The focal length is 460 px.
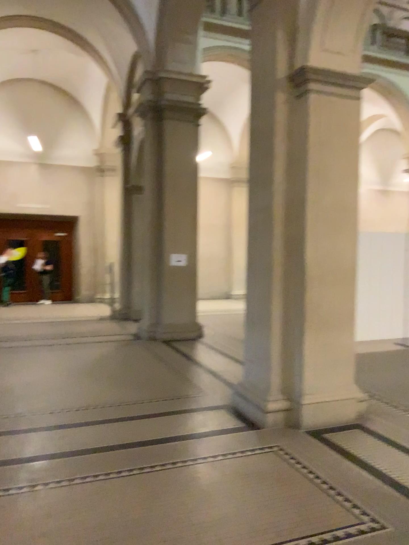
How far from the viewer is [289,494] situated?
2.92 m

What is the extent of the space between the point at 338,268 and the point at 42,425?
9.88ft

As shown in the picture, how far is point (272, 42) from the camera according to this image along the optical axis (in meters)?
4.09

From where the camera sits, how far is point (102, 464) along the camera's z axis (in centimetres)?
331

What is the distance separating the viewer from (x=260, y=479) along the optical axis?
3105 mm

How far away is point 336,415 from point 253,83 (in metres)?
3.16

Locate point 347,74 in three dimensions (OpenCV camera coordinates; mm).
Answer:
(1274, -1765, 4098)

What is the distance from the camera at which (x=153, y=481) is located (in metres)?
3.06

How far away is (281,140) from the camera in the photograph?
4.11 meters

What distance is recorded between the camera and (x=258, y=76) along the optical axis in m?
4.20

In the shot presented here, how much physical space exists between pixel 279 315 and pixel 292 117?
1.78 m

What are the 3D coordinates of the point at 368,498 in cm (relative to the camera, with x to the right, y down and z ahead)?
(103, 143, 287)

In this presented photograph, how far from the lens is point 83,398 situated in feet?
15.6

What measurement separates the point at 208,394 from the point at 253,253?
1.68m

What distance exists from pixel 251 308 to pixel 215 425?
43.8 inches

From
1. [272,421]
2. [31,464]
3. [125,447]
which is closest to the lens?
[31,464]

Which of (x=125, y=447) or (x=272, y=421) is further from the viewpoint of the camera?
(x=272, y=421)

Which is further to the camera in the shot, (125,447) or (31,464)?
(125,447)

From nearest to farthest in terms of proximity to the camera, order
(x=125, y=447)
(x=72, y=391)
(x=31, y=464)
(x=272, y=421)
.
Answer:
(x=31, y=464) < (x=125, y=447) < (x=272, y=421) < (x=72, y=391)

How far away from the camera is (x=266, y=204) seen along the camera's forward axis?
4.16 meters

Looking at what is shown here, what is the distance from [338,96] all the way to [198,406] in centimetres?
322

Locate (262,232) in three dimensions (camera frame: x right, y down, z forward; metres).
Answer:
(0.52, -0.36, 4.20)

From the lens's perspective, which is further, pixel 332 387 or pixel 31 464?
pixel 332 387
